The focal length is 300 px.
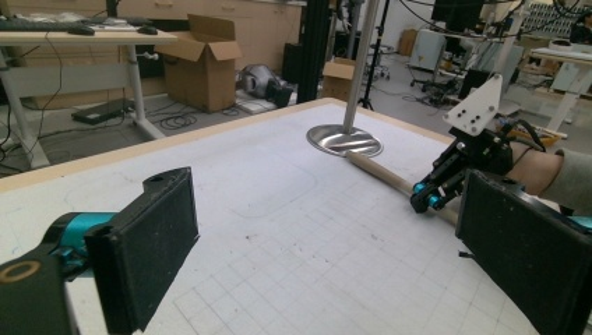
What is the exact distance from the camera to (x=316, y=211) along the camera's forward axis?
38.9cm

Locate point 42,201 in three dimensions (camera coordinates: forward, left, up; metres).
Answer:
(0.351, 0.296, -0.040)

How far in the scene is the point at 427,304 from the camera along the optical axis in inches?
11.13

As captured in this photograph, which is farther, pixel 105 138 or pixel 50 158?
pixel 105 138

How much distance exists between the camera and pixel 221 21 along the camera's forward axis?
2305 millimetres

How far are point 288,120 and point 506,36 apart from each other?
3.639m

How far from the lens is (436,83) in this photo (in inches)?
138.63

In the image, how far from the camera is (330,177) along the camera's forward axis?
46.7 centimetres

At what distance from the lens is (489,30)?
3.545 metres

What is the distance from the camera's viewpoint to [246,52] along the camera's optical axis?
3.112 meters

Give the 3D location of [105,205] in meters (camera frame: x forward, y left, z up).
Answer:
(0.356, 0.226, -0.045)

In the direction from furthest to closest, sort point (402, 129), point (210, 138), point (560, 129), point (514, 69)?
point (514, 69)
point (560, 129)
point (402, 129)
point (210, 138)

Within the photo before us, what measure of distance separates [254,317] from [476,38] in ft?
13.449

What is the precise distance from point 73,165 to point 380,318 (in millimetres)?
442

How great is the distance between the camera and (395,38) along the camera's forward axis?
4652 mm

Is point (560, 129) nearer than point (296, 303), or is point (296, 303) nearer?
point (296, 303)

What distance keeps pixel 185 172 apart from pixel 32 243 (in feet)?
1.042
